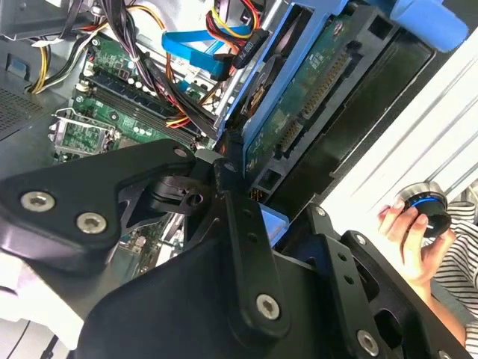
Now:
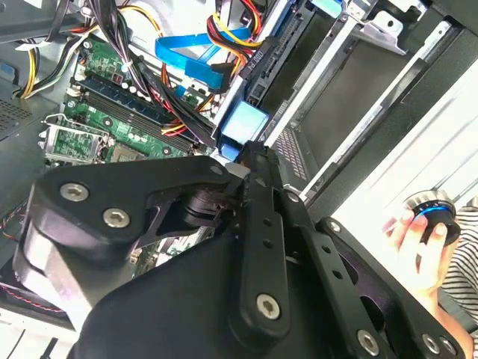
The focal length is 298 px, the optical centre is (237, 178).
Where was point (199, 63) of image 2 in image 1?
[202, 54]
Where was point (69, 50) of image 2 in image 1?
[79, 47]
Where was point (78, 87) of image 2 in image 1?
[87, 83]
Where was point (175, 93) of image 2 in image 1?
[178, 88]
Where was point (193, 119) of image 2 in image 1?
[196, 111]
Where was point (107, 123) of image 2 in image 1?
[114, 117]
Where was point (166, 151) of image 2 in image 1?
hidden
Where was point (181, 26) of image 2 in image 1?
[185, 24]
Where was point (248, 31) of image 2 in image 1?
[247, 29]
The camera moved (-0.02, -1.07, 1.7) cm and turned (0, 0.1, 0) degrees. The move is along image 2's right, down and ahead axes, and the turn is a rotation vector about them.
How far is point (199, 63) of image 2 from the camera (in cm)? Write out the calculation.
Match in image 1: (202, 54)
Lens distortion: small
Corrected for the turn = (202, 54) rotated by (0, -0.1, 0) degrees = (201, 54)
Parallax in y = 54 − 63 = -9 px, too small to triangulate
Depth ≈ 15.0 cm
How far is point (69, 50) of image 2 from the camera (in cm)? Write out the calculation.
Match in image 1: (79, 47)
Lens distortion: small
Corrected for the turn = (79, 47) rotated by (0, -0.1, 0) degrees = (78, 47)
Parallax in x = 78 − 69 = 9 px, too small to triangulate
Depth ≈ 30.4 cm
